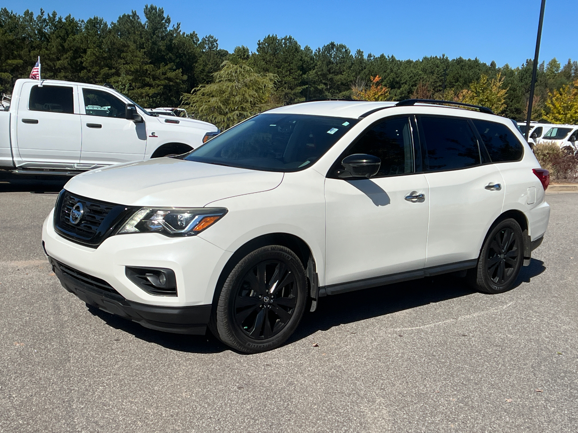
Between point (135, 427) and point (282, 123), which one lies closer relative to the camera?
point (135, 427)

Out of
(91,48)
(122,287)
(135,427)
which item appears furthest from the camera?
(91,48)

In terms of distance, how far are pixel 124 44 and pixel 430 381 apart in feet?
235

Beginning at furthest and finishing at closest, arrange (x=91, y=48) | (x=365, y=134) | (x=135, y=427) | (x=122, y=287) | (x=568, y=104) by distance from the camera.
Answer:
(x=91, y=48)
(x=568, y=104)
(x=365, y=134)
(x=122, y=287)
(x=135, y=427)

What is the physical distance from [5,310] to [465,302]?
13.5 ft

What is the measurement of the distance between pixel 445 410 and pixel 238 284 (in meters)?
1.51

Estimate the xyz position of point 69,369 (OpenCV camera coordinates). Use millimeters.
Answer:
(-1414, 986, 3635)

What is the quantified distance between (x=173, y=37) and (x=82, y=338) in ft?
261

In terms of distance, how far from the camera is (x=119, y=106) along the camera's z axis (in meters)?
11.1

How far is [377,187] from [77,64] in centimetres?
6106

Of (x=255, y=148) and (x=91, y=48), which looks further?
(x=91, y=48)

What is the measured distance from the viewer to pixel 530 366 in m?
4.07

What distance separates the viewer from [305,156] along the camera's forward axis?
14.6 ft

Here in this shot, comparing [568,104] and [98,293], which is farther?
[568,104]

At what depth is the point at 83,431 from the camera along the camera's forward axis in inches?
117

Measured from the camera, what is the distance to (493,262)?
18.5ft

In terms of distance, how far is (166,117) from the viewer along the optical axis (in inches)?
460

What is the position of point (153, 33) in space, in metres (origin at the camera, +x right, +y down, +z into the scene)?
(-18.06, -24.47, 75.44)

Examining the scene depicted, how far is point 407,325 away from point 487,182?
5.36 feet

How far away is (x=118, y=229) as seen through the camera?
3615 mm

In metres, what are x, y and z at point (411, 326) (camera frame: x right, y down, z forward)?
(1.03, 0.93, 4.77)

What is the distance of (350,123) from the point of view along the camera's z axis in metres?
4.64

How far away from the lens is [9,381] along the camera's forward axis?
11.3 feet
